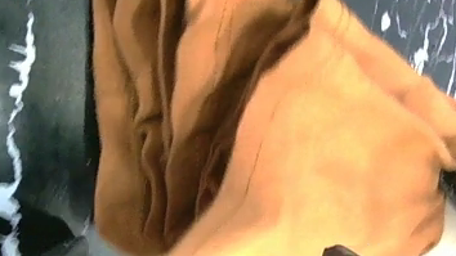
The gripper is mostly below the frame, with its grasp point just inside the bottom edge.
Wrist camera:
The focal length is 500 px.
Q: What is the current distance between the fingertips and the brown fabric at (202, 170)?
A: I estimate 25 millimetres.
